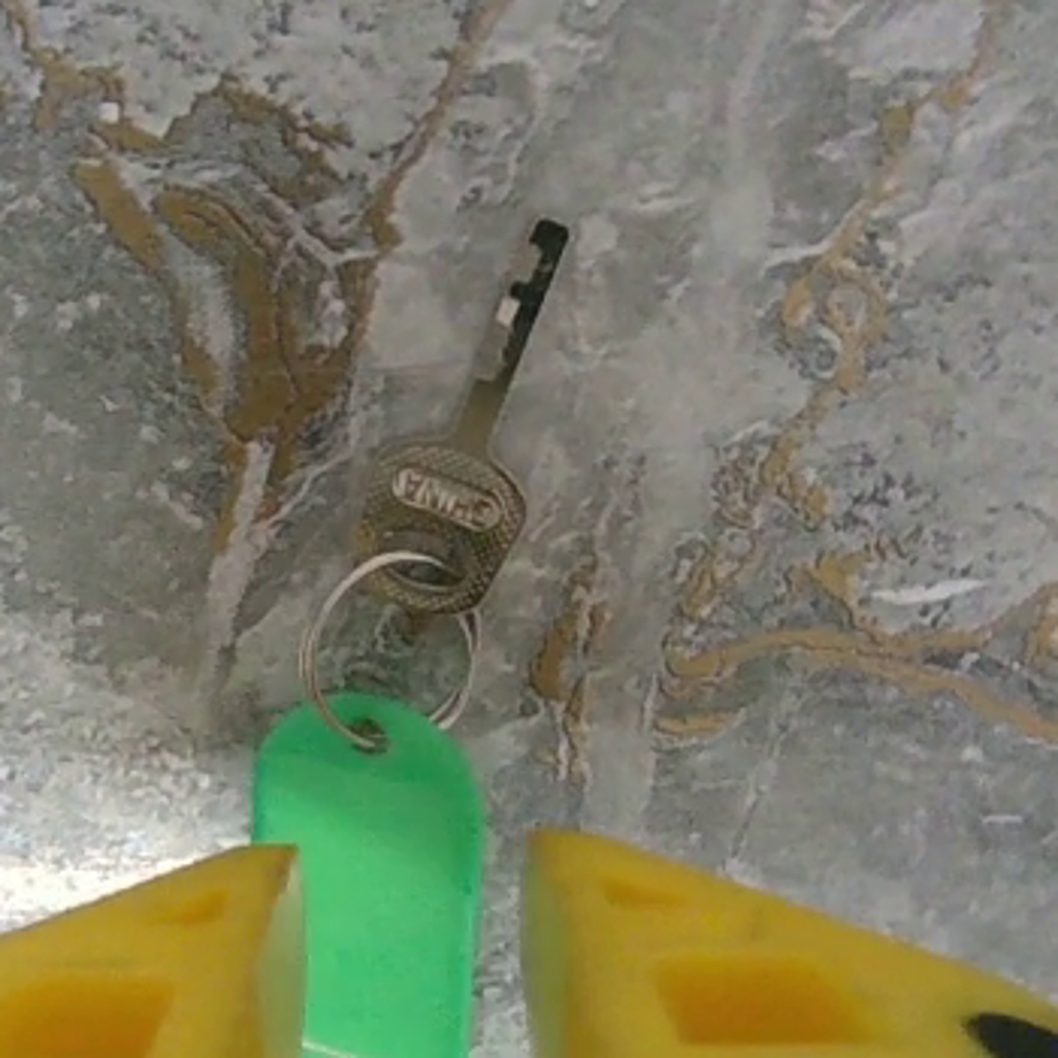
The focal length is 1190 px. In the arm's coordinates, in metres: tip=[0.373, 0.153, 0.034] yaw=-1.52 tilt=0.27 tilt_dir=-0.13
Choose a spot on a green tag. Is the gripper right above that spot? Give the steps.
Green tag: at (376, 929)
Spot straight below the gripper: (410, 844)
Offset right in the image ~ -0.003 m
Offset up in the image ~ -0.009 m
Image right, in the arm's axes = (cos(yaw), sin(yaw)) = (cos(-1.52), sin(-1.52)) = (0.051, -0.999)
Image up, in the arm's axes = (-sin(yaw), cos(yaw)) = (0.999, 0.051)
Move = offset right * image right + offset up * image up = -0.003 * (0.051, -0.999) + (-0.009) * (0.999, 0.051) = (-0.009, 0.003) m
New position = tip + move = (0.373, 0.153) + (-0.009, 0.003) = (0.364, 0.156) m
Length of the move = sqrt((-0.009)**2 + 0.003**2) = 0.009 m
Lined up (within 0.02 m)? 0.009 < 0.02, so yes
